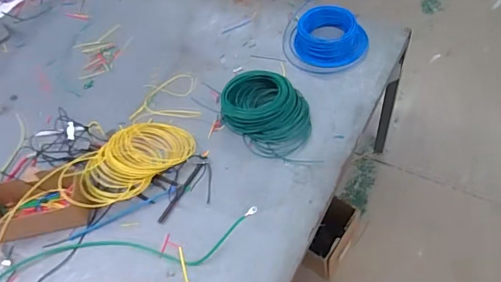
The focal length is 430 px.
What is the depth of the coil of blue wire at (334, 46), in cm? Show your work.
Opposite edges: (290, 40), (369, 40)
True size ~ 23.4 cm
Apparent size = 369 - 290 = 79 px
Distance = focal length * true size / apparent size = 430 * 23.4 / 79 = 127.4 cm
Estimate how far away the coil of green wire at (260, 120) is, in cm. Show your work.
Opposite edges: (220, 114), (310, 114)
True size ~ 23.6 cm
Apparent size = 310 - 220 = 90 px
Distance = focal length * true size / apparent size = 430 * 23.6 / 90 = 112.8 cm
